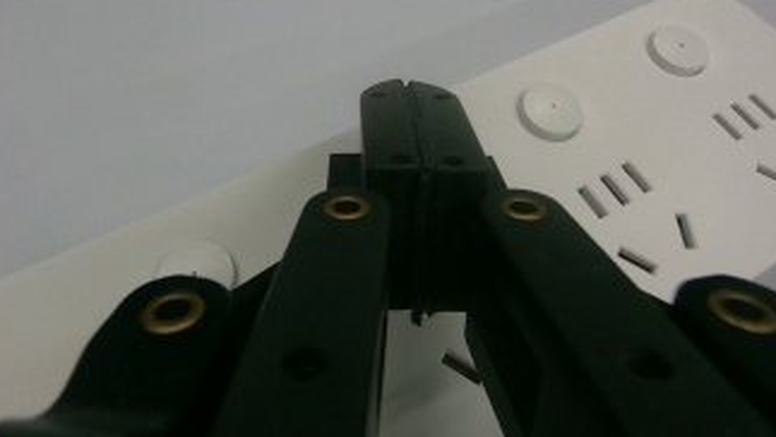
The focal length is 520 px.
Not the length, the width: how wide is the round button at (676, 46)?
1.5 cm.

